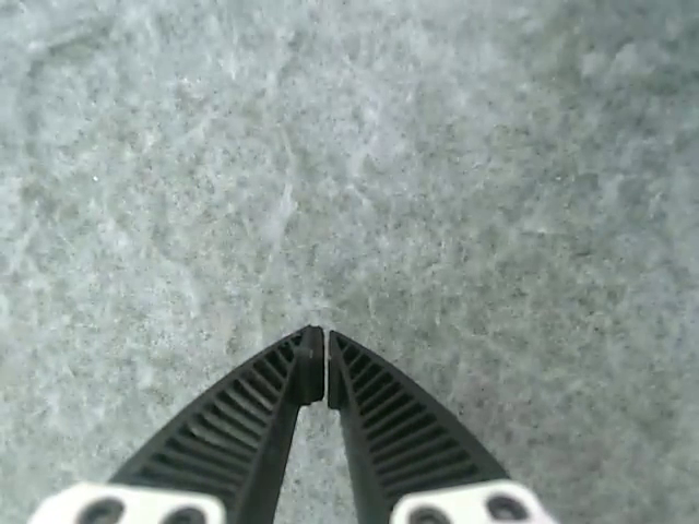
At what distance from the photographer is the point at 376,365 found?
11.4cm

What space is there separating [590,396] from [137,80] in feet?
0.48

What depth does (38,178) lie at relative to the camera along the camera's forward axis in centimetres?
14.1

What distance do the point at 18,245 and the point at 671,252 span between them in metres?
0.17

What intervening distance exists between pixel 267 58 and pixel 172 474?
10.6 cm

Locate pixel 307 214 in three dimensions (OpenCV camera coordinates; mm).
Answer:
(-14, -13, 132)

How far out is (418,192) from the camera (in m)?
0.13

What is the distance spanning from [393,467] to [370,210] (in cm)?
6.7

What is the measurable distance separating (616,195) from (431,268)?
4.9cm

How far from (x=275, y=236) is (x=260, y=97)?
0.04 metres

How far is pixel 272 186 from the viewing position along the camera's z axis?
0.13 metres

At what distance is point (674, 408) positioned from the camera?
12.0 centimetres

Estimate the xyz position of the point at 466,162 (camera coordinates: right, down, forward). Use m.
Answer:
(0.028, -0.026, 0.129)

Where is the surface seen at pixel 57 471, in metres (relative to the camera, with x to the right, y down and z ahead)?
(-0.083, 0.057, 0.134)

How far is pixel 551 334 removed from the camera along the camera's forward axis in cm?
12.4

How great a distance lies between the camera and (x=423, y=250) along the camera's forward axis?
12.8cm

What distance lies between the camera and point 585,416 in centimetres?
12.2

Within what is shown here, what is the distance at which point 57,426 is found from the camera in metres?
0.14

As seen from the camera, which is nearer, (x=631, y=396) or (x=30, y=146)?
(x=631, y=396)
